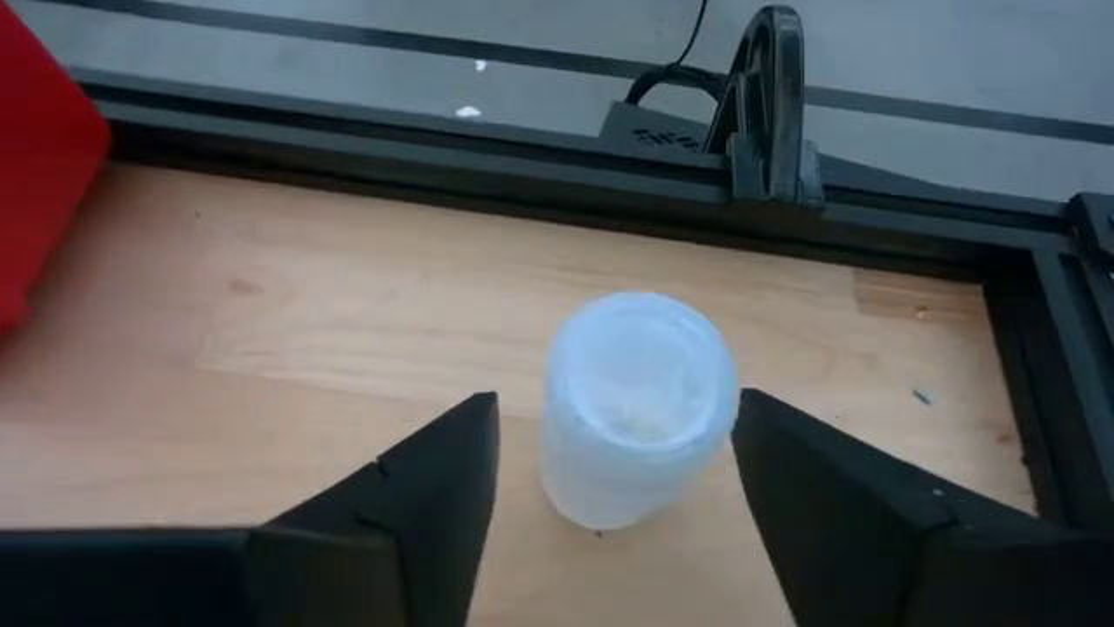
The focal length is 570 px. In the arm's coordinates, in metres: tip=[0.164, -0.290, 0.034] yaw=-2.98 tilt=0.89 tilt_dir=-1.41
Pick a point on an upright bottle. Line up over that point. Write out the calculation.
Upright bottle: pixel (632, 406)
Where the gripper would land: (617, 418)
Gap right in the image ≈ 0.001 m
Gap up in the image ≈ -0.005 m (as if seen from straight overhead; perspective puts the point's pixel above the landing spot)
Image right, in the arm's axes = (cos(yaw), sin(yaw)) = (cos(-2.98), sin(-2.98)) = (-0.987, -0.161)
Image up, in the arm's axes = (-sin(yaw), cos(yaw)) = (0.161, -0.987)
Move = gap right * image right + gap up * image up = 0.001 * (-0.987, -0.161) + (-0.005) * (0.161, -0.987) = (-0.002, 0.005) m
New position = tip + move = (0.164, -0.290) + (-0.002, 0.005) = (0.162, -0.285) m
Length of the move = sqrt((-0.002)^2 + 0.005^2) = 0.005 m
Lined up before the move (within 0.02 m)? 0.005 < 0.02, so yes
